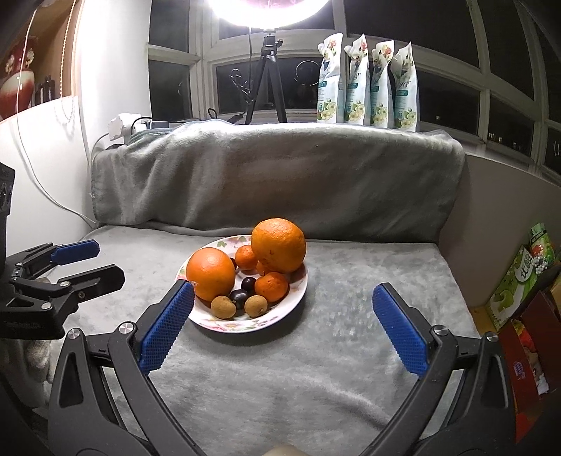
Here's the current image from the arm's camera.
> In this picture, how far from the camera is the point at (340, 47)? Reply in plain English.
The picture puts the point at (340, 47) at a depth of 33.4 cm.
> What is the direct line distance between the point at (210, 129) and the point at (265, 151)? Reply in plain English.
The vector from the point at (210, 129) to the point at (265, 151) has a length of 10.9 cm.
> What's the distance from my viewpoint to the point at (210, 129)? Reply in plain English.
The distance between the lens and the point at (210, 129) is 33.4 cm.
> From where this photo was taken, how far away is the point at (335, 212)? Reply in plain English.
Relative to the camera, the point at (335, 212) sits at a depth of 35.7 cm.
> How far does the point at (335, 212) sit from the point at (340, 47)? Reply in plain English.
Going straight from the point at (340, 47) to the point at (335, 212) covers 35.5 cm.
